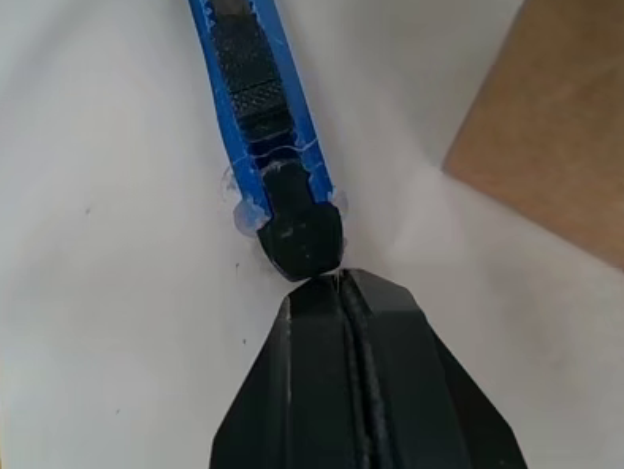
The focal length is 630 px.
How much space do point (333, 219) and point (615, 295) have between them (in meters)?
0.05

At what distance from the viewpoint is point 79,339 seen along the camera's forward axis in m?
0.10

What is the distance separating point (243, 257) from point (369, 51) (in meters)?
0.05

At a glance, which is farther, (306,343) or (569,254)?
(569,254)

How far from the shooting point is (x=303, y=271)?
10.0cm

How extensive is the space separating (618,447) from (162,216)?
0.268ft

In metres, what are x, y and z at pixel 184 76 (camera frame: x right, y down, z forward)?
(-0.024, -0.030, 0.118)

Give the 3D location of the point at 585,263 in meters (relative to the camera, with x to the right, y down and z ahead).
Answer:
(0.045, 0.005, 0.104)

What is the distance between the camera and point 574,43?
0.07m

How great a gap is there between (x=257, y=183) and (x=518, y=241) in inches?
1.76

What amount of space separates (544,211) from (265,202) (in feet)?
0.15

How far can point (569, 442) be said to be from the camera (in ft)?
0.31

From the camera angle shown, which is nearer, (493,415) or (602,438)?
(493,415)

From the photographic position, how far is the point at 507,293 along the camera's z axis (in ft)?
0.33

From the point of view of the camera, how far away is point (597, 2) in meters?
0.07

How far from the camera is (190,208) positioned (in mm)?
109

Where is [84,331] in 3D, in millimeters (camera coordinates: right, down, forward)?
(-37, 16, 102)

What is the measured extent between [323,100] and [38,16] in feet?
0.20

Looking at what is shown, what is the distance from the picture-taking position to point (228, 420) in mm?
66

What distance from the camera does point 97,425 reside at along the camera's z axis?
0.316 ft

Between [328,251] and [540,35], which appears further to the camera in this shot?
[328,251]
